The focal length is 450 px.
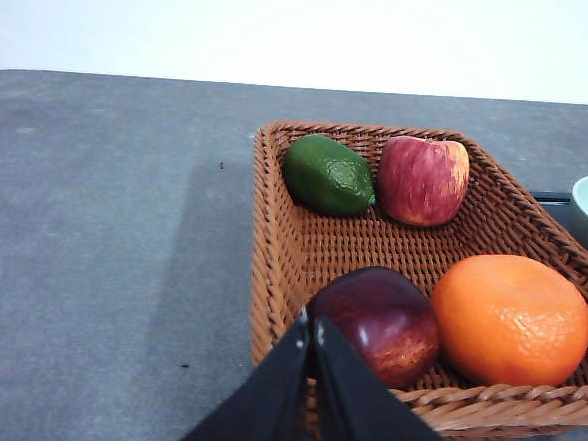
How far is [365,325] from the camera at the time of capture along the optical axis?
0.20 m

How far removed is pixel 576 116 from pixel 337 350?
759 mm

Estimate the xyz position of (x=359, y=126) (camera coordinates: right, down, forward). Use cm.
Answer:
(5.9, -8.5, 40.7)

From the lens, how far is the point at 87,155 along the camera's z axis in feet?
1.51

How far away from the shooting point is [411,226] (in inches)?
14.65

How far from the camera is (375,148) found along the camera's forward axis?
41.2 cm

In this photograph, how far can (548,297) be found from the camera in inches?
8.37

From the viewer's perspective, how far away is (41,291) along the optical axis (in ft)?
0.97

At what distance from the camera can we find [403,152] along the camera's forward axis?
33.9 centimetres

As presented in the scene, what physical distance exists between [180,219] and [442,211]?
209mm

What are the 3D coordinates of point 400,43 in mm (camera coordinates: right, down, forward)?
(161, -267, 682)

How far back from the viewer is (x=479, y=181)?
1.197 feet

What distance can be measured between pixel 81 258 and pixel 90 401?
0.401 ft

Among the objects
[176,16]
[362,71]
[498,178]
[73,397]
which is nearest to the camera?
[73,397]

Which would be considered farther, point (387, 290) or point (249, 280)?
point (249, 280)

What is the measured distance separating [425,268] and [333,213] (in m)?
0.08

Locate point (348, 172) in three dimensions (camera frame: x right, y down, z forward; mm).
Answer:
(42, -37, 349)

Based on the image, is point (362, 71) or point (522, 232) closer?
point (522, 232)

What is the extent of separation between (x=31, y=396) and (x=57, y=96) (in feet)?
1.52

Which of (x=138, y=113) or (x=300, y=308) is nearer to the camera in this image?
(x=300, y=308)

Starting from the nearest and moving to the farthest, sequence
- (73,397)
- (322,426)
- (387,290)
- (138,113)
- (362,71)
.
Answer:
(322,426), (387,290), (73,397), (138,113), (362,71)

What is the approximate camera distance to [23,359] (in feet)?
0.83

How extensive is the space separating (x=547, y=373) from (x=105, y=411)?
0.21 m
